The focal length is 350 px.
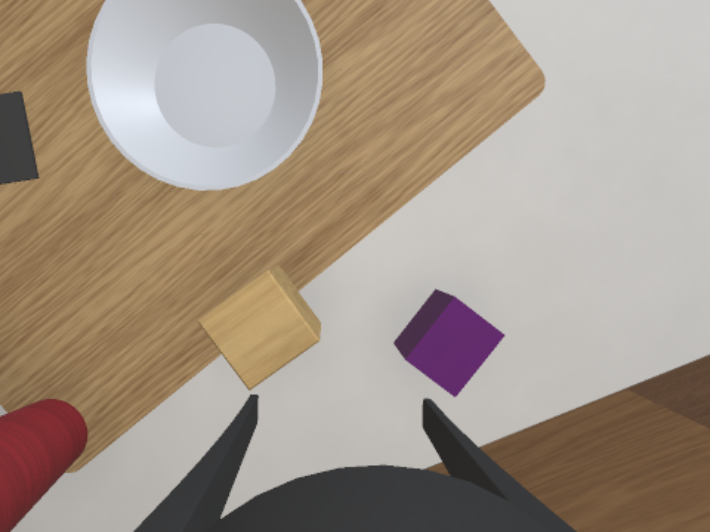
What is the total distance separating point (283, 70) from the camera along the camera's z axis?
0.236 m

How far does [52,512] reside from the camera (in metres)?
0.247

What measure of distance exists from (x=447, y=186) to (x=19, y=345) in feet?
1.081

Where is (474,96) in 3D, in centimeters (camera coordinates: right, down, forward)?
(8.3, -12.0, 25.7)

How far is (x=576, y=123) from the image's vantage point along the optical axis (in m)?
0.265

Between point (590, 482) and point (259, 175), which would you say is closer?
point (259, 175)

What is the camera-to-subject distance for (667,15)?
26.6 centimetres

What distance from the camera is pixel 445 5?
0.825 feet

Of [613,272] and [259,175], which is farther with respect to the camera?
[613,272]

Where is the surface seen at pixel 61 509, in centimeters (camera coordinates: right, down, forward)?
(-22.0, 18.1, 24.8)

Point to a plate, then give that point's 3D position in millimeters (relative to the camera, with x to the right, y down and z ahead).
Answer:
(204, 86), at (-104, -124, 236)

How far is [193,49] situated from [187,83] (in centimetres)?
2.3

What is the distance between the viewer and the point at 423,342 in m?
0.225

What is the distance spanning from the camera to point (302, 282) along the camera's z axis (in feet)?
0.833

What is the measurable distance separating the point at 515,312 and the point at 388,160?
0.144 metres

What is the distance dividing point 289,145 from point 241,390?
0.177 m

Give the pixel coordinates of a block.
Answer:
(262,327)

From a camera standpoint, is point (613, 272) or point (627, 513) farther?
point (627, 513)

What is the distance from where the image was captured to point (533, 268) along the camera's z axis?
26.8 cm
